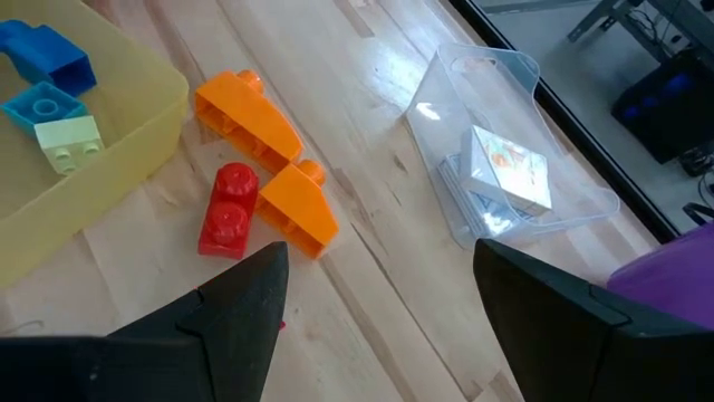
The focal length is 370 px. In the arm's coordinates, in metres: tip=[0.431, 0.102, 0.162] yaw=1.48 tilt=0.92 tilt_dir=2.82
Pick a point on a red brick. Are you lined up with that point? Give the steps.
Red brick: pixel (229, 210)
Where the gripper would land if it went straight down: (301, 345)
Gap right in the image: about -0.060 m
Gap up in the image: about 0.075 m
Image right, in the arm's axes = (cos(yaw), sin(yaw)) = (cos(1.48), sin(1.48)) = (0.091, 0.996)
Image up, in the arm's axes = (-sin(yaw), cos(yaw)) = (-0.996, 0.091)
Move = gap right * image right + gap up * image up = -0.060 * (0.091, 0.996) + 0.075 * (-0.996, 0.091) = (-0.080, -0.053) m
Goal = tip + move = (0.431, 0.102) + (-0.080, -0.053) = (0.351, 0.049) m
Distance to move = sqrt((-0.080)^2 + (-0.053)^2) = 0.096 m
Lined up (within 0.02 m)? 0.096 >= 0.02, so no
